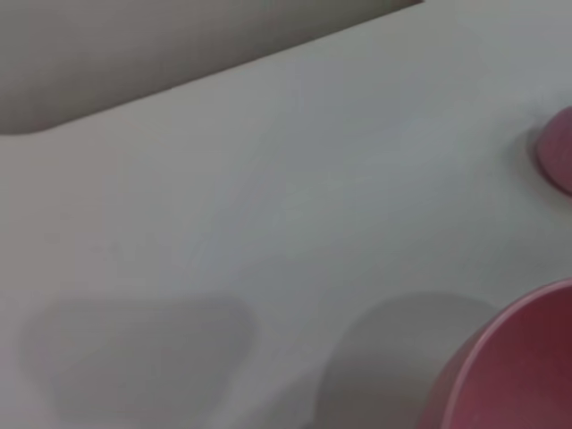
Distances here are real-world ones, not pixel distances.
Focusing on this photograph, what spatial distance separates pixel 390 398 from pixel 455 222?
0.114 metres

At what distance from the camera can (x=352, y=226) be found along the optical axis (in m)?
0.307

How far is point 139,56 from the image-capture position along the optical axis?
1.121 feet

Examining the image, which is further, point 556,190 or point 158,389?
point 556,190

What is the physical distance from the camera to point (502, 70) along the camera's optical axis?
40.1cm

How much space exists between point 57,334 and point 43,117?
0.148m

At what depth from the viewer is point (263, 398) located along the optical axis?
248 millimetres

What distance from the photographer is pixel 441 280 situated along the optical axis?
0.296 metres

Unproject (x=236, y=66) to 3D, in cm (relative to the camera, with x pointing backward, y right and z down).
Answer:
(-39.9, -3.2, -11.0)

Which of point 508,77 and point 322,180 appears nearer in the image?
point 322,180

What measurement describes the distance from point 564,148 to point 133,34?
26.8cm

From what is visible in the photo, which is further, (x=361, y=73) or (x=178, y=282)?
(x=361, y=73)

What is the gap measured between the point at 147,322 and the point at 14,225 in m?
0.086

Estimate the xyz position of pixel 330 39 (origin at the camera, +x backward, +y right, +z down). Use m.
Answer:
(-0.393, 0.036, -0.127)

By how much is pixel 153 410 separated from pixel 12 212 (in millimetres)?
127

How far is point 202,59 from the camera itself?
1.227ft

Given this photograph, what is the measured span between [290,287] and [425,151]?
0.134 m

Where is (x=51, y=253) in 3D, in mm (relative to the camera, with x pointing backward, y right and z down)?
(-272, -113, 18)

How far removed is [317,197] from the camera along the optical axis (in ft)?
1.030

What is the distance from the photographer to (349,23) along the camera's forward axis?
0.436 m

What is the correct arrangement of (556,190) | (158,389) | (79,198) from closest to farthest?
1. (158,389)
2. (79,198)
3. (556,190)

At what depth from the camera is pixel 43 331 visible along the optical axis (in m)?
0.251

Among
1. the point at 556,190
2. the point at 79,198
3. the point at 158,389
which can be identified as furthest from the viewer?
the point at 556,190
